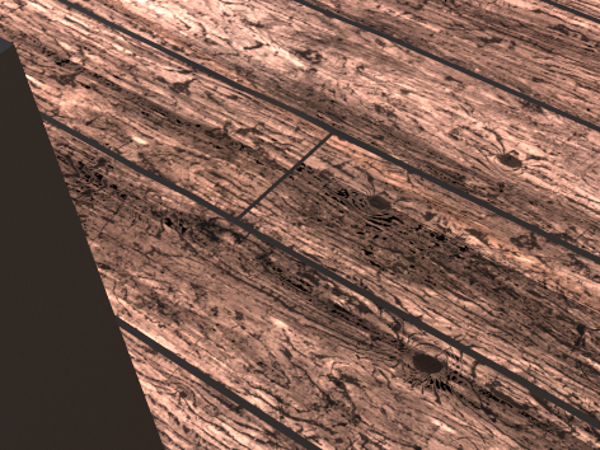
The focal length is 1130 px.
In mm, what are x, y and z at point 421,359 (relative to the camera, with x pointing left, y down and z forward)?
(-140, 155, 1312)

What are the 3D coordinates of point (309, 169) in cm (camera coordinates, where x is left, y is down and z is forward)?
(-1, -7, 151)

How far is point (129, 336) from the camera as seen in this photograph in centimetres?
135

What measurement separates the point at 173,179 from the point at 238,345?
0.28m

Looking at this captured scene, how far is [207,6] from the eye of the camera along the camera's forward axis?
1745 mm

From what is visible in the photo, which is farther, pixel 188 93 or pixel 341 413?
pixel 188 93

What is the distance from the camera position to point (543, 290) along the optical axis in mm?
1364

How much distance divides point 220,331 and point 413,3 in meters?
0.66

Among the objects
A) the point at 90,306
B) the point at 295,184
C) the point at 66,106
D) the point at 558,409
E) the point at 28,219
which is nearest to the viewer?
the point at 28,219

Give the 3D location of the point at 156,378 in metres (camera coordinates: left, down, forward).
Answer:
(0.17, 0.18, 1.31)

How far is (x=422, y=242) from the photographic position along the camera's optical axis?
142 centimetres

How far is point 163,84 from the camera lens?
163 cm

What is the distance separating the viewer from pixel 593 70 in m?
1.61

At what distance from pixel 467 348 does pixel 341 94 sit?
0.45m

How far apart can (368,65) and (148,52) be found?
331mm

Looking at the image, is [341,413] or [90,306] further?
[341,413]

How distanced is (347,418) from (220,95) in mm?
553

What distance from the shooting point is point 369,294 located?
1373 mm

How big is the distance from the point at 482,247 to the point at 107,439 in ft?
2.56

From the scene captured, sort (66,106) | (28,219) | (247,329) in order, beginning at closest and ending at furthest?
1. (28,219)
2. (247,329)
3. (66,106)

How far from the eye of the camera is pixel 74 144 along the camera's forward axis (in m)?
1.56

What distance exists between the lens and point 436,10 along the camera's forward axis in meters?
1.71

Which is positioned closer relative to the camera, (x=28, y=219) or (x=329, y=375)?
(x=28, y=219)
